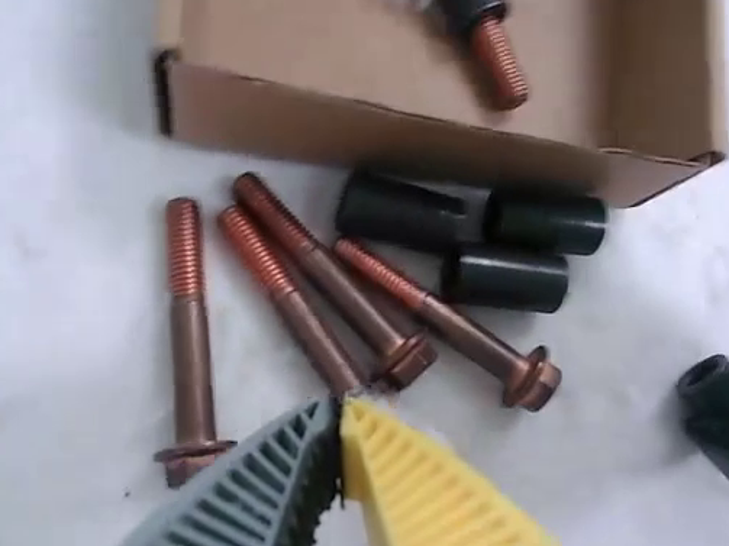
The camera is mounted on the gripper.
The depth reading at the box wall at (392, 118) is 17.2 centimetres.
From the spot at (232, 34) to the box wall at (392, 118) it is 6.7 centimetres.
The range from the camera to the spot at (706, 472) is 20.4 centimetres.
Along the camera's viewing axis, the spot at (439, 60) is 22.2 centimetres out.
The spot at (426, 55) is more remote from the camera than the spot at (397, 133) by 4.2 centimetres.
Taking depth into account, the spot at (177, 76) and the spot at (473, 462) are 13.1 centimetres apart.
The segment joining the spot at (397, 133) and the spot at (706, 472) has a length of 14.4 centimetres.
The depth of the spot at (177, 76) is 16.0 centimetres.
